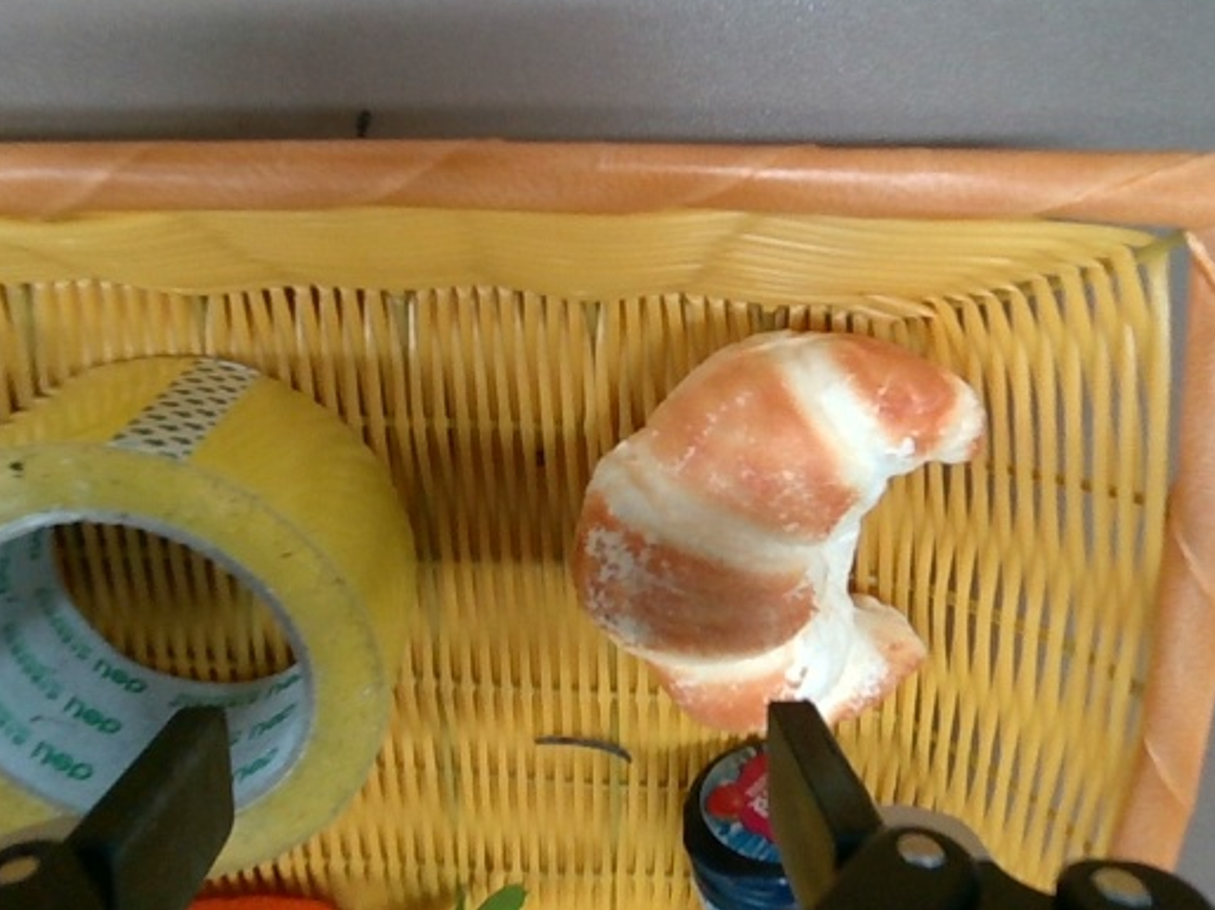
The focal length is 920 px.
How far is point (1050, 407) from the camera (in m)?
0.184
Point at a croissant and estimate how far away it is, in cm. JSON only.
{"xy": [757, 525], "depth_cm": 17.9}
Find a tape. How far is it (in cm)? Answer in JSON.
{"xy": [119, 606], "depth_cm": 24.3}
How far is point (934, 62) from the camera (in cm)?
19.9
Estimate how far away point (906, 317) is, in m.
0.203
